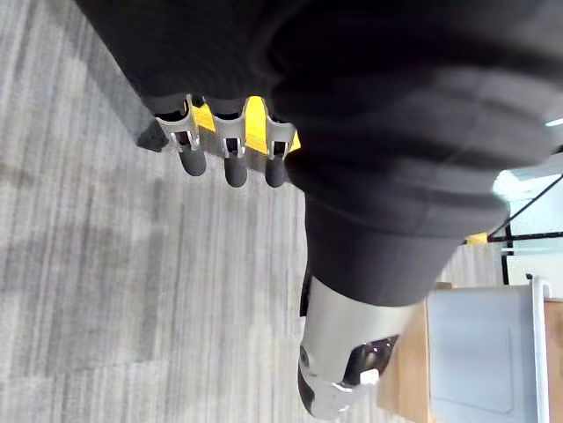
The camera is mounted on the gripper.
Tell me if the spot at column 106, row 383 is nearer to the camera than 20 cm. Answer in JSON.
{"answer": false}

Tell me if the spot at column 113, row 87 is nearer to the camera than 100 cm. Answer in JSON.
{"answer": true}

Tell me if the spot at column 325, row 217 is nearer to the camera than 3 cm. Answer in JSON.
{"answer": false}

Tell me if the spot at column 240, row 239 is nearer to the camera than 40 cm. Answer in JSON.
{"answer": false}

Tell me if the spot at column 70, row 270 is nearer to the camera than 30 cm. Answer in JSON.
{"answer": false}

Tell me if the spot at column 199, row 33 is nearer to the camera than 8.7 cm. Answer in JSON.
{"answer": true}

